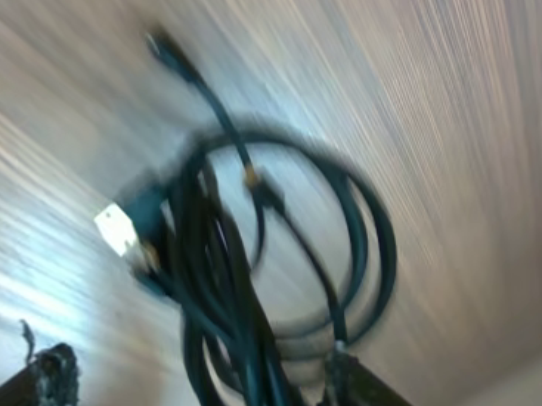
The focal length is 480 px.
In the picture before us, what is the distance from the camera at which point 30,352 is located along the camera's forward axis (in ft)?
1.225

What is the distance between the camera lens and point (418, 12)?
30.8cm

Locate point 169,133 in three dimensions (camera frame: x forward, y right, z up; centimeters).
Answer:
(29.2, -6.4, 4.3)

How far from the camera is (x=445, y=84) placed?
35.9 centimetres

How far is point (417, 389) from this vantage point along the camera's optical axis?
30.15 inches

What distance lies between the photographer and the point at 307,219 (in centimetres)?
39.8

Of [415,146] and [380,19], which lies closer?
[380,19]

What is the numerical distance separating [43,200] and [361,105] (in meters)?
0.220

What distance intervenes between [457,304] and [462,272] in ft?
0.228

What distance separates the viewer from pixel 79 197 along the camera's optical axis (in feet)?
0.967

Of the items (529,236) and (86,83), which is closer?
(86,83)

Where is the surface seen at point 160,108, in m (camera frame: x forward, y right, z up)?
(0.278, -0.066, 0.056)

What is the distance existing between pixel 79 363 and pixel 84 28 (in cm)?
30.4

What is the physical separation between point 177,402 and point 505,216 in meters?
0.396

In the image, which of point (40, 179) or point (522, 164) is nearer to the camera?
point (40, 179)

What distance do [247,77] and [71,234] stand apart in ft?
0.512

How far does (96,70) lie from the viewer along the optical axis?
0.247 meters

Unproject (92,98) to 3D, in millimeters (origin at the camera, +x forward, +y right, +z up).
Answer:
(256, -100, 58)

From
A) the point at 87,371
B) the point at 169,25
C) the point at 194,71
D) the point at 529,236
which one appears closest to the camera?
the point at 169,25

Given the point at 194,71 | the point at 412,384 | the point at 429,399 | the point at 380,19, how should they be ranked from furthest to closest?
the point at 429,399
the point at 412,384
the point at 380,19
the point at 194,71

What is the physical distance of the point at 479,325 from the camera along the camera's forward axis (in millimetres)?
683

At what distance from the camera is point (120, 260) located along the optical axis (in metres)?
0.345

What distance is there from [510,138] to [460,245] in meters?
0.132
